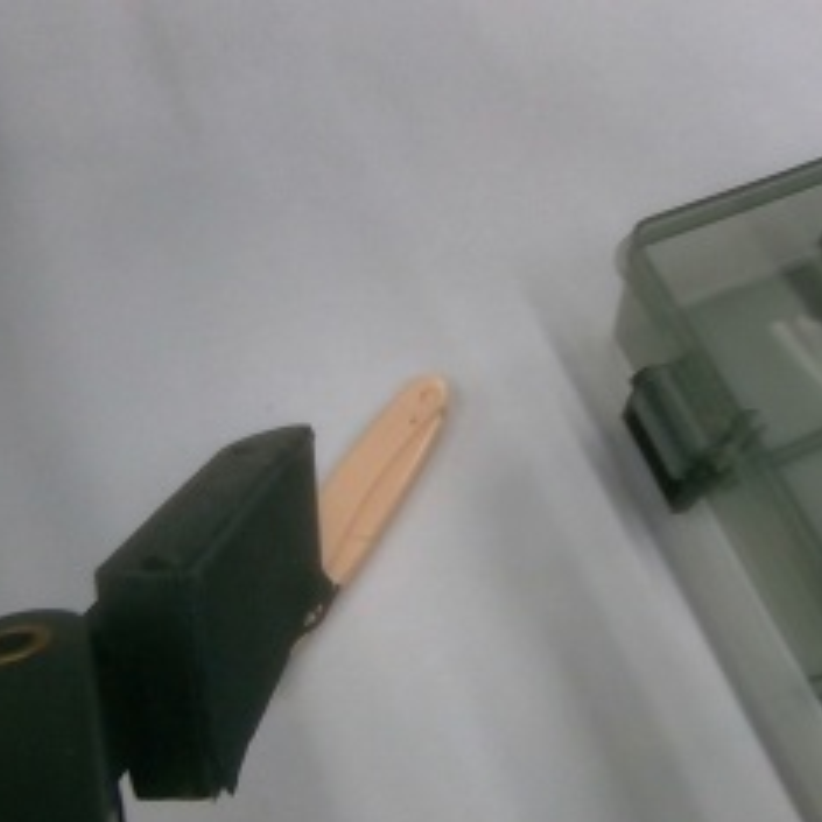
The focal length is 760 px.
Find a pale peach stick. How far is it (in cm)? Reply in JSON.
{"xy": [383, 470], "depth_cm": 17.5}
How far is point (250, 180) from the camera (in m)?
0.215
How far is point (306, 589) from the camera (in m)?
0.094
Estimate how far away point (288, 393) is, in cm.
19.0
